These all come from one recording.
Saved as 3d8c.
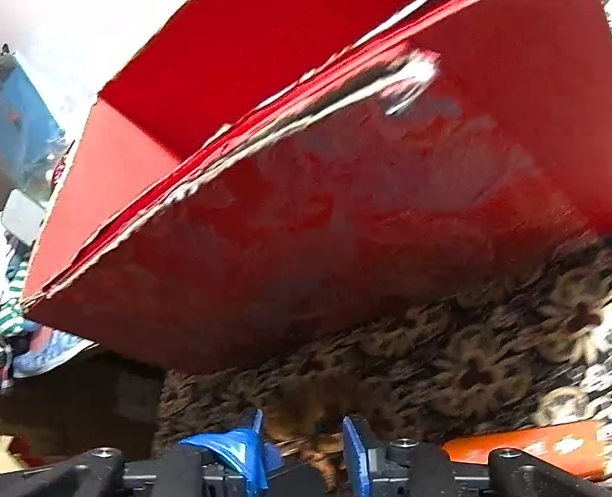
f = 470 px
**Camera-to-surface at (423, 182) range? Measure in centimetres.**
14.1 cm

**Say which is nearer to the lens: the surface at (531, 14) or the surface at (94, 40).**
The surface at (531, 14)

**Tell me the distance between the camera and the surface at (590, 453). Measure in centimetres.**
12.6 cm

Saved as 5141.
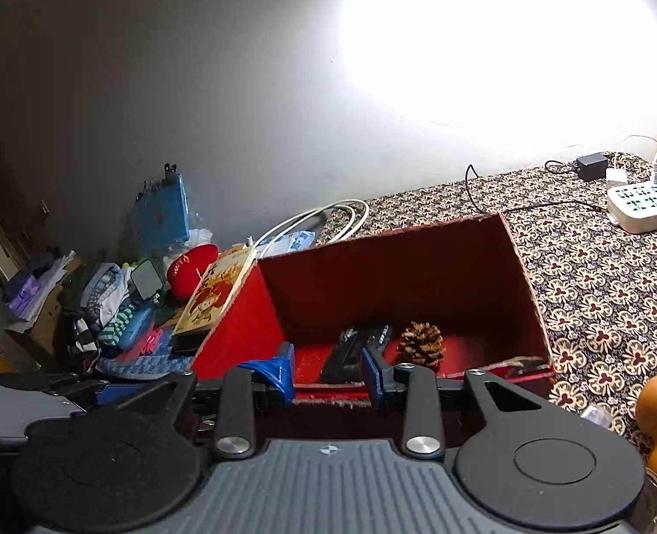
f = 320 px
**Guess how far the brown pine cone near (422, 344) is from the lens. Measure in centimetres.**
30.9 cm

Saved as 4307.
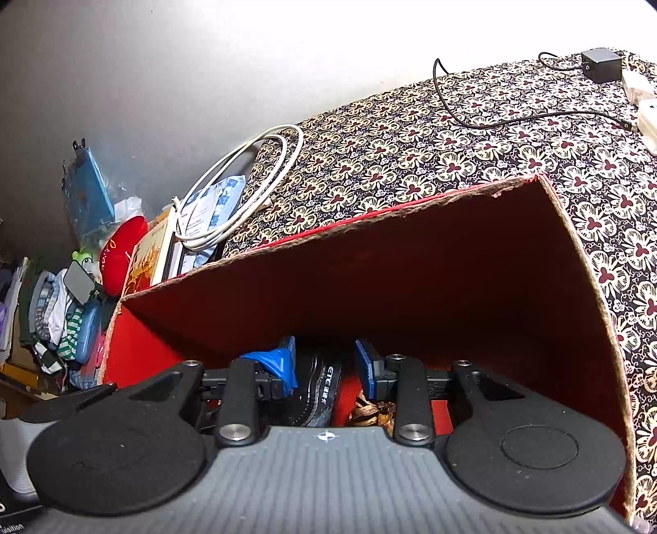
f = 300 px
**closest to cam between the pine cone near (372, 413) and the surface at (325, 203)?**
The pine cone near (372, 413)

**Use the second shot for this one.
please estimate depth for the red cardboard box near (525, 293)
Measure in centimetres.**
20.5 cm

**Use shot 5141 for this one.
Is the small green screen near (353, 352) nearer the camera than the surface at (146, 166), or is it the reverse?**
The small green screen near (353, 352)

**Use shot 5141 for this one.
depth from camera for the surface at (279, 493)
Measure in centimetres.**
4.4 cm

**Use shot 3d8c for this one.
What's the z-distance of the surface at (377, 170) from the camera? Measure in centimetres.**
13.7 cm

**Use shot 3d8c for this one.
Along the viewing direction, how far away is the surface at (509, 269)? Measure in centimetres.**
18.5 cm

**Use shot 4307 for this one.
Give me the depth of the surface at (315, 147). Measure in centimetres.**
41.4 cm

